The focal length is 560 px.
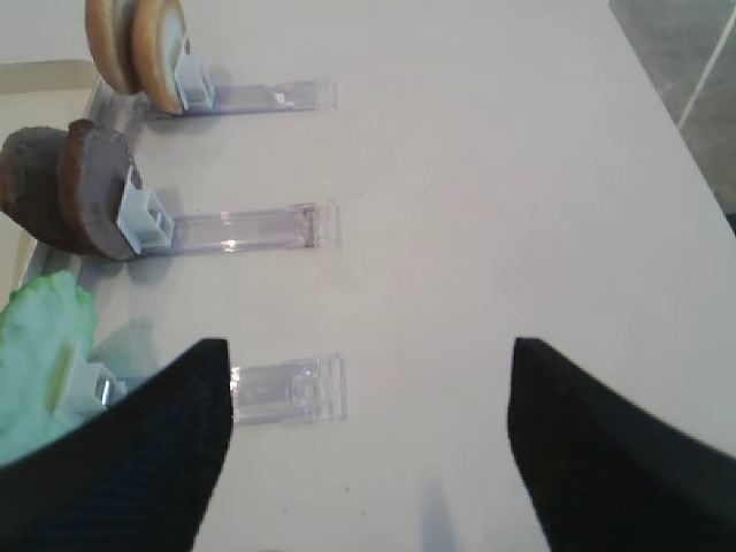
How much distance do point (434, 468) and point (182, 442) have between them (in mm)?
229

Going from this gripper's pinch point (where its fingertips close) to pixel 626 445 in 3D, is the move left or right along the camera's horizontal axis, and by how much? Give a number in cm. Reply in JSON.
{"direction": "right", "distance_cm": 3.5}

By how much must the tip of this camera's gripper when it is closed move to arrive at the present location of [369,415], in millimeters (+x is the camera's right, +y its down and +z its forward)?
(0, 64, 195)

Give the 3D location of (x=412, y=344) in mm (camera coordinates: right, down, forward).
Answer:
(25, 52, 343)

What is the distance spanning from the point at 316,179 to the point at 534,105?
0.643 ft

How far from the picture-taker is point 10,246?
0.400 m

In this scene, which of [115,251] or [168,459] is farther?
[115,251]

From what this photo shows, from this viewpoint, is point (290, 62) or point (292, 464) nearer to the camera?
point (292, 464)

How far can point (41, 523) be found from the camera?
5.6 cm

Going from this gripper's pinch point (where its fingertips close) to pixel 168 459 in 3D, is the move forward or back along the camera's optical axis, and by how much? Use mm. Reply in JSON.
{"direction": "back", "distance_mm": 34}

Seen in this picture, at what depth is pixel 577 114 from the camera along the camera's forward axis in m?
0.464

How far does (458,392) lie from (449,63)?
318 mm

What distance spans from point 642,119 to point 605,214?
0.375 feet

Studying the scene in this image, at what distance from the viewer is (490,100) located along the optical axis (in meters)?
0.480

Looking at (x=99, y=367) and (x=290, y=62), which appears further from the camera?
(x=290, y=62)

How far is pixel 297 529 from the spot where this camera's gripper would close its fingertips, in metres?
0.199

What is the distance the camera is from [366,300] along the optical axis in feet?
1.190

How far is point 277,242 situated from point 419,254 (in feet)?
0.327

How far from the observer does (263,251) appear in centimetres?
39.0

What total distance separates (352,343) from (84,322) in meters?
0.152

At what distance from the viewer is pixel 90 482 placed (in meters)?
0.066

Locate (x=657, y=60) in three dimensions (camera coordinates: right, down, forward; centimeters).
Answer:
(89.0, -61.7, 176.3)

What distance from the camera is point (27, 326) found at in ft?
0.865

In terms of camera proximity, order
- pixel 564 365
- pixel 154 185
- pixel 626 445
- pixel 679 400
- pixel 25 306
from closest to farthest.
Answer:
pixel 626 445
pixel 564 365
pixel 25 306
pixel 679 400
pixel 154 185

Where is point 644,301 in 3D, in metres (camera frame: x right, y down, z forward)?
(0.171, 0.027, 0.355)

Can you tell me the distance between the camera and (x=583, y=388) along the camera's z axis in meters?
0.094

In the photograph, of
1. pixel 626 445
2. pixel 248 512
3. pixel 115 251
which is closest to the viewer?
pixel 626 445
